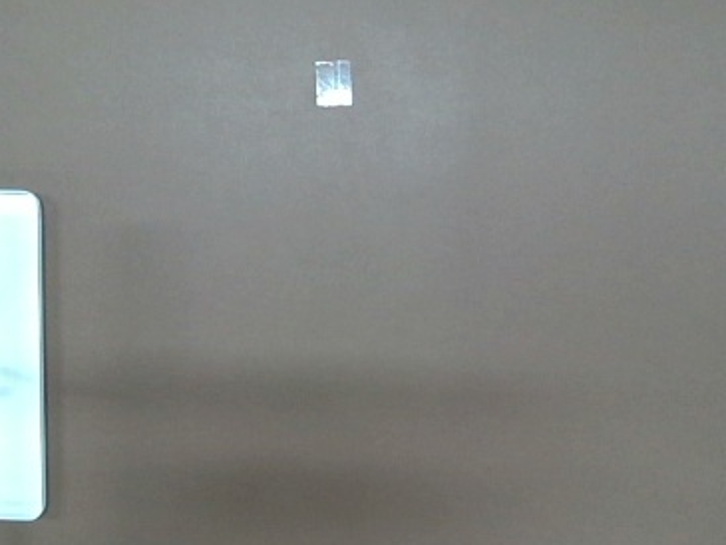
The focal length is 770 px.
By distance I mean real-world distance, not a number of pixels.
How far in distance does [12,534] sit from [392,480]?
288 mm

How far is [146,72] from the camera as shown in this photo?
1.766ft

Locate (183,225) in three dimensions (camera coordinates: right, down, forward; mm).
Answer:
(-128, -33, 547)

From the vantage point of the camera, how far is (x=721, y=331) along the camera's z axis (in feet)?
1.879

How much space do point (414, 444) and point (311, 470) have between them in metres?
0.079

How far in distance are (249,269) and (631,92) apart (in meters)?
0.297

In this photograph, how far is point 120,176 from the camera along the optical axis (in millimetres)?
542

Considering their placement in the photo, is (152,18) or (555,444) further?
(555,444)

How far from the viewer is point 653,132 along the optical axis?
0.560 metres

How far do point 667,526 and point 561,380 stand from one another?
142 mm

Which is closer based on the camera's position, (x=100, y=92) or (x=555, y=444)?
(x=100, y=92)

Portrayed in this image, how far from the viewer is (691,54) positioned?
21.93 inches

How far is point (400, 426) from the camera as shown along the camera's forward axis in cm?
56.6

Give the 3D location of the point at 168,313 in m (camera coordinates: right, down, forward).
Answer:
(-0.141, 0.030, 0.551)

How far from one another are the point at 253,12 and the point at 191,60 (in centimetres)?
5.4

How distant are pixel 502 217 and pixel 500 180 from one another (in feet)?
0.088

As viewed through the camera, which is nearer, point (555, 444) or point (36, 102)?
point (36, 102)

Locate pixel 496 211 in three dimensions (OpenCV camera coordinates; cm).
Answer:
(9.4, -4.3, 55.8)

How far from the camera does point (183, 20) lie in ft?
1.763

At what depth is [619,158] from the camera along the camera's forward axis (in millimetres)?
560

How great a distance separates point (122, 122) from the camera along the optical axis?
1.771 feet
